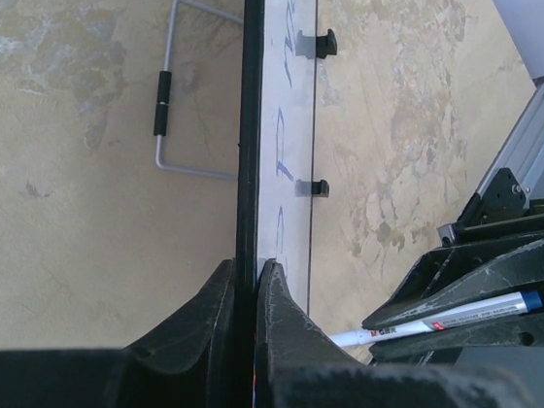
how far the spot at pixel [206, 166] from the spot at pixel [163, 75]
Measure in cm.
Around 8.6 cm, point to point.

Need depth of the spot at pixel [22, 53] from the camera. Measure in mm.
307 mm.

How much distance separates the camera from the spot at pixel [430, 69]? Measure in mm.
Close to 537 mm.

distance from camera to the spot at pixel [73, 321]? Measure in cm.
32.0 cm.

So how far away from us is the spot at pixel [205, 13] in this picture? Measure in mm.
Approximately 381 mm.

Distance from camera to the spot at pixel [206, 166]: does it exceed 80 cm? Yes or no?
no

